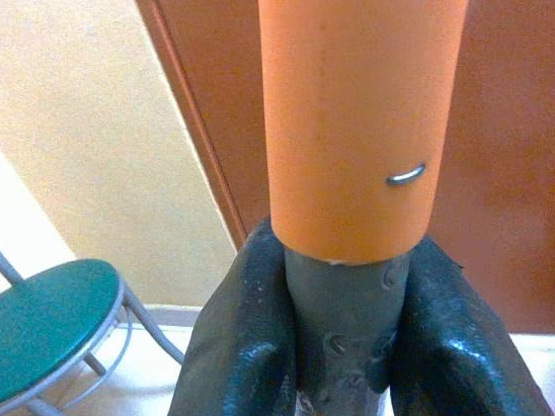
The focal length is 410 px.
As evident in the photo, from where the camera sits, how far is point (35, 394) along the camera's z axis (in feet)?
2.047

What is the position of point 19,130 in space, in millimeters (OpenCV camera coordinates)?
(-549, -167, 904)

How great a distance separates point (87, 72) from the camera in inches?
30.65

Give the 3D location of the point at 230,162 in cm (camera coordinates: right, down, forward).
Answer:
(-9.3, -9.1, 83.2)

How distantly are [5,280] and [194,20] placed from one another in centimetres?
69.6

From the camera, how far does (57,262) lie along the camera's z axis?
113.8 cm

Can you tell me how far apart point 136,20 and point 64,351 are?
0.548 m

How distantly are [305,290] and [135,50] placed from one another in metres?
0.774

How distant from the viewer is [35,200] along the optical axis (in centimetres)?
106.7

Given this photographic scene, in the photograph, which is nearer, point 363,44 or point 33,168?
point 363,44

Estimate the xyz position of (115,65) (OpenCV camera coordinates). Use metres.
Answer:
(-0.292, -0.259, 0.760)

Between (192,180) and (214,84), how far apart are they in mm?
221

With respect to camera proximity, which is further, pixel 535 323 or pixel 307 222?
pixel 535 323

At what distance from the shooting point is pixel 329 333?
0.065 metres

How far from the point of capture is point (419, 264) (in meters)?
0.069

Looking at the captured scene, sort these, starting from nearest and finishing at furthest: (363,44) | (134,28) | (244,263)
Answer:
(363,44) < (244,263) < (134,28)

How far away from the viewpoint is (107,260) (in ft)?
3.609

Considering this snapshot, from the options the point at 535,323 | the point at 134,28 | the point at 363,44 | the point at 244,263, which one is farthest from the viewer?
the point at 535,323

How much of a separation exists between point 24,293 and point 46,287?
1.90 inches

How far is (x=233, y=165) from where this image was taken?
32.88 inches

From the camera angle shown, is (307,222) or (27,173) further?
(27,173)

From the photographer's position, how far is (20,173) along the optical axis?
3.236ft
